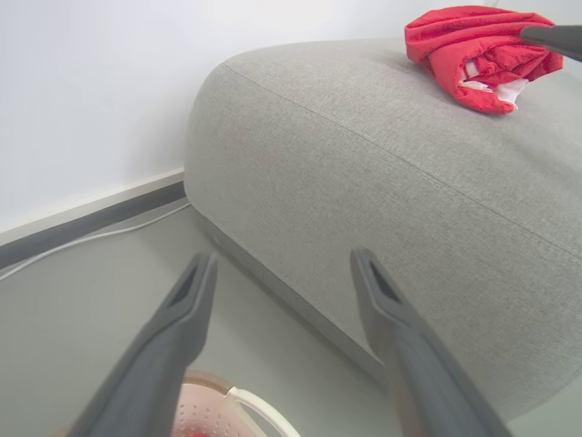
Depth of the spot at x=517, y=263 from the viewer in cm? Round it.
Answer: About 28 centimetres
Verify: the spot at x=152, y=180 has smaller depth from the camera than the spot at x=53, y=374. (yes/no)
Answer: No
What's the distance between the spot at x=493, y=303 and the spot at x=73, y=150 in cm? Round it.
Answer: About 60 centimetres
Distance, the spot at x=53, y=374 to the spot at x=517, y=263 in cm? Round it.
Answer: About 54 centimetres
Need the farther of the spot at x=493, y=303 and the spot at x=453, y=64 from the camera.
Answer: The spot at x=453, y=64
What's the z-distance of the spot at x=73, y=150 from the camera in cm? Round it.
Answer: About 52 centimetres
